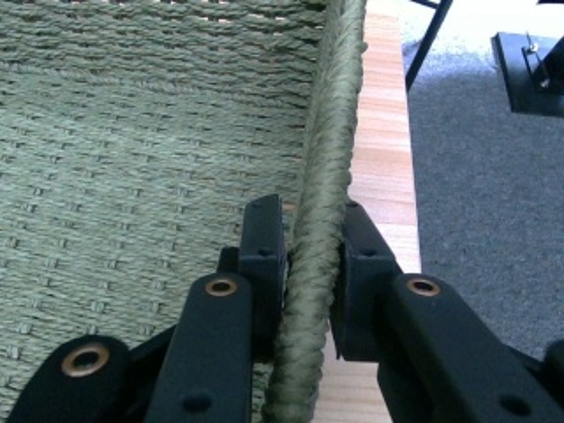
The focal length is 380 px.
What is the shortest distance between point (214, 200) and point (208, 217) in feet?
0.033

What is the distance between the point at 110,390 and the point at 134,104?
0.194m

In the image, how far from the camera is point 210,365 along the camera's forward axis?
0.177 ft

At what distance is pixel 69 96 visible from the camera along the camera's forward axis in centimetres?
21.5

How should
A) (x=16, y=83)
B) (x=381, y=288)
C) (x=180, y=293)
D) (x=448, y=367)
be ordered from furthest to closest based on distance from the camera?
(x=16, y=83), (x=180, y=293), (x=381, y=288), (x=448, y=367)

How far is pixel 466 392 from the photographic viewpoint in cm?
5.0

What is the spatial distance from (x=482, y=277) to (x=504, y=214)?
18.0 cm

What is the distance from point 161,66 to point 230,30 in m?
0.049

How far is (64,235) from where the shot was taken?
0.591 ft

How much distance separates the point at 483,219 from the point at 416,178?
17.5 centimetres

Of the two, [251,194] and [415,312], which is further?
[251,194]

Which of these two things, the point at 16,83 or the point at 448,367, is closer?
the point at 448,367

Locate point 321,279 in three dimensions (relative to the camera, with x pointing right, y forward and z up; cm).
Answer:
(0.8, 7.4, -1.3)

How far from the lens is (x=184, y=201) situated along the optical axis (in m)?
0.193

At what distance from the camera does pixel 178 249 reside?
7.17 inches

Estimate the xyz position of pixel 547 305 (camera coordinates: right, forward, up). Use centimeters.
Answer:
(55.5, 82.8, -19.8)

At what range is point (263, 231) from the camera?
0.087 meters

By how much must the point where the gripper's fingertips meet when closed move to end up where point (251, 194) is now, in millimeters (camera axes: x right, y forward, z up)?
(-19, 84, 15)

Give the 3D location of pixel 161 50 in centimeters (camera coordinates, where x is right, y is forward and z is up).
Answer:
(-6.4, 20.0, 8.6)

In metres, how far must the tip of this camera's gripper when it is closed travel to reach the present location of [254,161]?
0.100

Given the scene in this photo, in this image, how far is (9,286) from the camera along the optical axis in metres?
0.168

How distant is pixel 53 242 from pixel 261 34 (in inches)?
5.57

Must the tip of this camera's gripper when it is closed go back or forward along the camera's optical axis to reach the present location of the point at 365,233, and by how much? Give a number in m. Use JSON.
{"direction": "back", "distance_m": 0.026}

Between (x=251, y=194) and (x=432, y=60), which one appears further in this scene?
(x=432, y=60)

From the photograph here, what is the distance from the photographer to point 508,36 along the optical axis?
1.170m

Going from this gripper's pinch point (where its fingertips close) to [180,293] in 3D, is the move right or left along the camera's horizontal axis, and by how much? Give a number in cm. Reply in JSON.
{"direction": "left", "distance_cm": 4.9}

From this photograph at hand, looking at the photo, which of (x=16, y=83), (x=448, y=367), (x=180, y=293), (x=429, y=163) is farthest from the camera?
(x=429, y=163)
